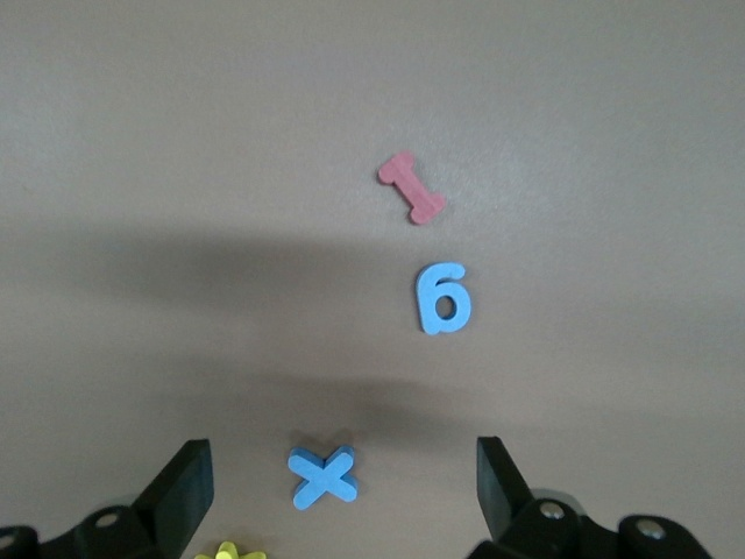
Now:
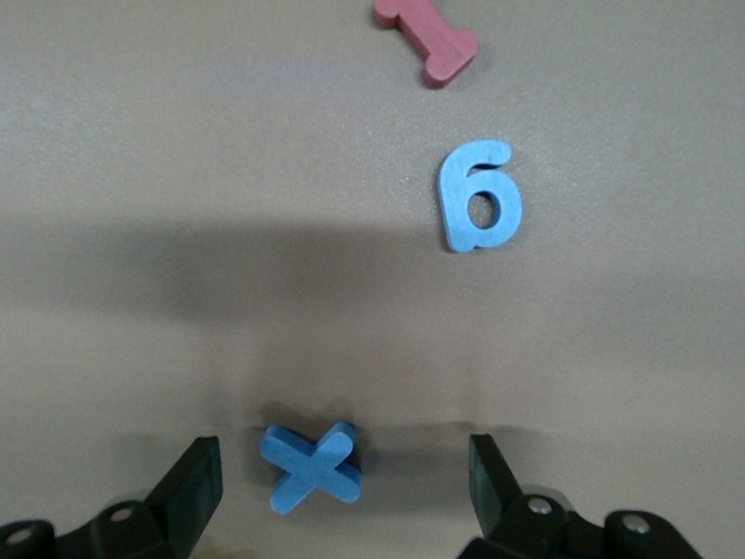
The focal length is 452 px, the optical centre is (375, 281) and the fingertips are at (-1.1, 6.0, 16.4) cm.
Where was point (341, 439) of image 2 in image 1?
[345, 457]
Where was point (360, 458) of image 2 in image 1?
[357, 470]
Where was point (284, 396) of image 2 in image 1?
[305, 427]
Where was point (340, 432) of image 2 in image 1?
[343, 452]
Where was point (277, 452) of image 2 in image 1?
[300, 466]
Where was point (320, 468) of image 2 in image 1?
[329, 477]
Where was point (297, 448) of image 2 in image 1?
[314, 463]
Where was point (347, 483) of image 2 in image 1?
[348, 488]
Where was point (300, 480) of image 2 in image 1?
[315, 485]
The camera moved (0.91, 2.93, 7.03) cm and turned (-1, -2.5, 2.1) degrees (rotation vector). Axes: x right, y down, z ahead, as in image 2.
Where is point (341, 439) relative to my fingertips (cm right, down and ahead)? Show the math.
In image 1: (345, 457)
Lens distortion: small
Corrected for the turn = (345, 457) rotated by (1, 2.5, -2.1) degrees = (371, 448)
Disparity in x = 371 − 341 = 30 px
Pixels from centre = 371 − 375 = -4 px
Depth = (focal length × move right − pixels from centre × move ahead) / disparity = (452 × 0.91 − (-4) × 7.03) / 30 = (411.32 − (-28.12)) / 30 = 439.44 / 30 = 14.6 cm
Right of the camera = (x − centre x) × depth / focal length = (341 − 375) × 14.6 / 452 = -1.1 cm
Down from the camera = (y − centre y) × depth / focal length = (439 − 281) × 14.6 / 452 = 5.1 cm
From the fingertips = (right, down, depth) − fingertips = (-1.1, 5.1, 14.6) − (-1.1, 6.0, 16.4) = (0.0, -0.9, -1.8) cm
Would the fingertips close on that exact spot? maybe
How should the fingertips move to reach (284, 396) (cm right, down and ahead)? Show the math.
In image 1: (305, 427)
Lens distortion: small
Corrected for the turn = (305, 427) rotated by (1, 2.5, -2.1) degrees = (331, 420)
Disparity in x = 331 − 284 = 47 px
Pixels from centre = 331 − 375 = -44 px
Depth = (focal length × move right − pixels from centre × move ahead) / disparity = (452 × 0.91 − (-44) × 7.03) / 47 = (411.32 − (-309.32)) / 47 = 720.64 / 47 = 15.3 cm
Right of the camera = (x − centre x) × depth / focal length = (284 − 375) × 15.3 / 452 = -3.1 cm
Down from the camera = (y − centre y) × depth / focal length = (396 − 281) × 15.3 / 452 = 3.9 cm
From the fingertips = (right, down, depth) − fingertips = (-3.1, 3.9, 15.3) − (-1.1, 6.0, 16.4) = (-2.0, -2.1, -1.1) cm
Would the fingertips close on that exact spot? no
